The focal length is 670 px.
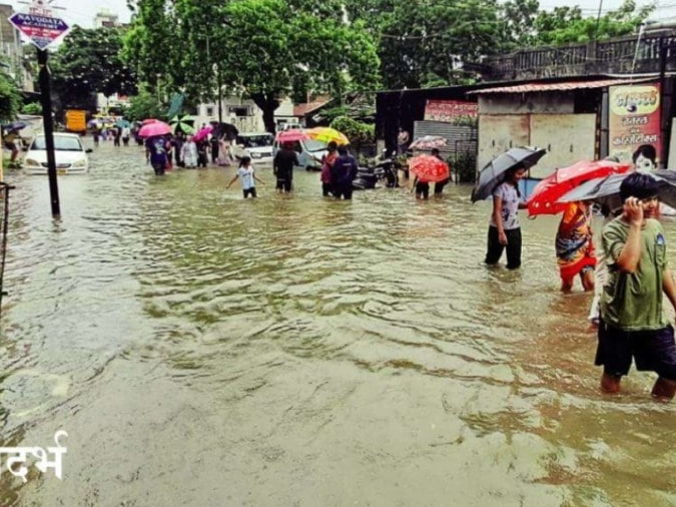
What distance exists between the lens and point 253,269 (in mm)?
9168

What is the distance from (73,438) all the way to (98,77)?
64.9 meters

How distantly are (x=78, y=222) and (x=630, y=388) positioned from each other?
11016 mm

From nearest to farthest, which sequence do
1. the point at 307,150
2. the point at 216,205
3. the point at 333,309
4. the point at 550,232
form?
the point at 333,309 < the point at 550,232 < the point at 216,205 < the point at 307,150

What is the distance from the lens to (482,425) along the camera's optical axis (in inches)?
176

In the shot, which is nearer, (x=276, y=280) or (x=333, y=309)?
(x=333, y=309)

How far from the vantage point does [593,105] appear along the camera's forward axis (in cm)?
1705

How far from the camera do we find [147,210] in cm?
1522

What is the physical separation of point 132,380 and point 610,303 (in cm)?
351

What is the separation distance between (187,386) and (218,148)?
26936 mm

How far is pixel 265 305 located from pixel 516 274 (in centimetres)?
339

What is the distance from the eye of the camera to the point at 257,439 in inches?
167

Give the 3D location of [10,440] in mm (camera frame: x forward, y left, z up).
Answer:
(4102, 2005, -1143)

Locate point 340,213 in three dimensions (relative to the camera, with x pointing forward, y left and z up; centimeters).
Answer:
(1476, -4, 87)

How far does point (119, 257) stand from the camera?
997cm

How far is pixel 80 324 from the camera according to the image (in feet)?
21.7

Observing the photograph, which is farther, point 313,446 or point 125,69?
point 125,69

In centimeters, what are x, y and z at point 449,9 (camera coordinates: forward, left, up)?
(3574, -591, 1298)

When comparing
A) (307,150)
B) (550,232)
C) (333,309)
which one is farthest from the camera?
(307,150)

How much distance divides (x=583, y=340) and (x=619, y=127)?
10.7m

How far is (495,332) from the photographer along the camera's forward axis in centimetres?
644

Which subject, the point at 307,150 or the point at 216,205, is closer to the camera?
the point at 216,205

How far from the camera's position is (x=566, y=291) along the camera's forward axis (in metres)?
7.74
